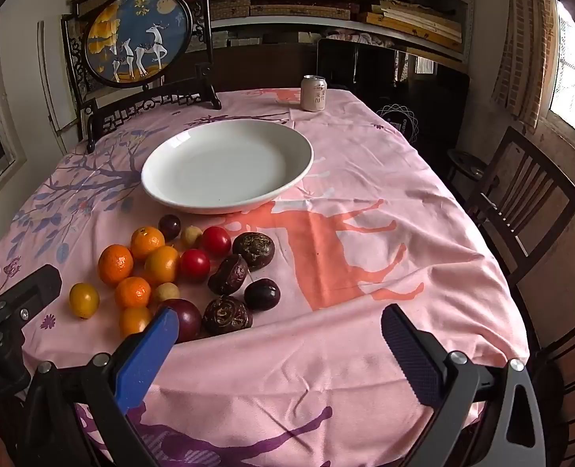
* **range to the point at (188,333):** 166 mm
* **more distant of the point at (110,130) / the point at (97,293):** the point at (110,130)
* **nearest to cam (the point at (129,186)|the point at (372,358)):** the point at (372,358)
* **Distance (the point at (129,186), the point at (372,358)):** 403 mm
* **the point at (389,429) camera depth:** 127 mm
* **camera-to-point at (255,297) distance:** 195 mm
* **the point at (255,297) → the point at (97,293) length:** 170 mm
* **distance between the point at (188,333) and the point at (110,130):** 661 mm
